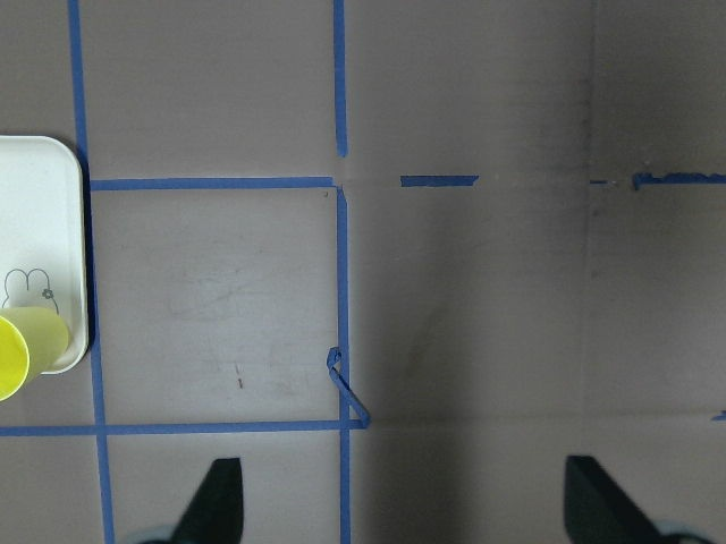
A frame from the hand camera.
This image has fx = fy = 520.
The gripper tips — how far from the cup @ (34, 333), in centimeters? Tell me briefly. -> 40.2 centimeters, roughly.
